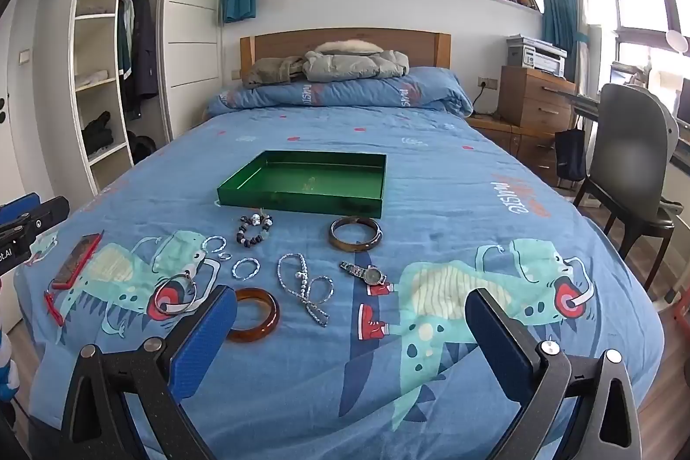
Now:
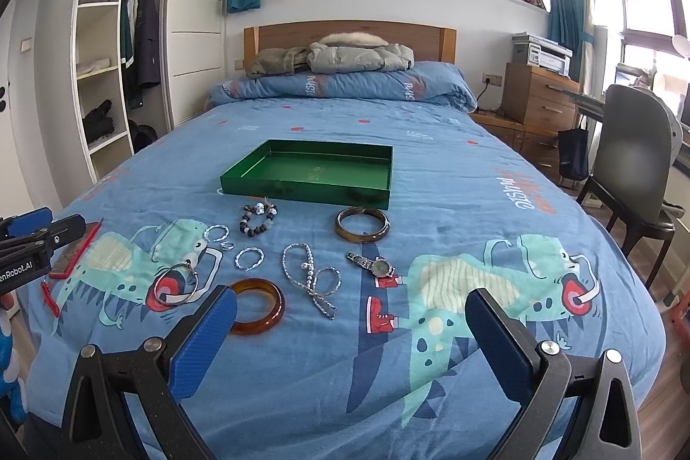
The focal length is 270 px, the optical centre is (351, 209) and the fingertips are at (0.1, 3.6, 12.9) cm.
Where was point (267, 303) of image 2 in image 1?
[263, 311]
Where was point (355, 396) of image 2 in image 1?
[346, 400]
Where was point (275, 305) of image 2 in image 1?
[270, 313]
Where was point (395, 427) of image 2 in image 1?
[385, 431]
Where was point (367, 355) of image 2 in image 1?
[358, 361]
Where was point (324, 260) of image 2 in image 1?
[318, 269]
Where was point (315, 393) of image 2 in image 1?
[309, 398]
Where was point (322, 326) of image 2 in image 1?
[316, 333]
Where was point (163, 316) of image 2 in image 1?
[164, 324]
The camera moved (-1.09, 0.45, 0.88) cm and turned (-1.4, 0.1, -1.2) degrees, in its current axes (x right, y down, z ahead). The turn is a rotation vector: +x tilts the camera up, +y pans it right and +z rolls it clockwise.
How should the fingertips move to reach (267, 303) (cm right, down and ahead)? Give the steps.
Match in image 1: (263, 311)
Lens distortion: small
Without the rotation = (263, 311) rotated by (1.4, -0.1, 1.2) degrees = (261, 302)
Parallax in x = 261 - 267 = -6 px, too small to triangulate
Estimated depth ≈ 27.2 cm
Right of the camera ≈ -9.2 cm
Down from the camera ≈ 10.3 cm
Offset = (right, down, depth) - fingertips = (-9.2, 10.3, 27.2) - (0.1, 3.6, 12.9) = (-9.3, 6.7, 14.3) cm
Between the fingers? no
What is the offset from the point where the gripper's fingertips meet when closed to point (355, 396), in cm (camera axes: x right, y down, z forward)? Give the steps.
Match in image 1: (346, 400)
Lens distortion: too large to triangulate
Estimated depth ≈ 18.9 cm
Right of the camera ≈ 0.3 cm
Down from the camera ≈ 15.8 cm
Offset = (right, down, depth) - fingertips = (0.3, 15.8, 18.9) - (0.1, 3.6, 12.9) = (0.2, 12.2, 6.0) cm
Between the fingers? no
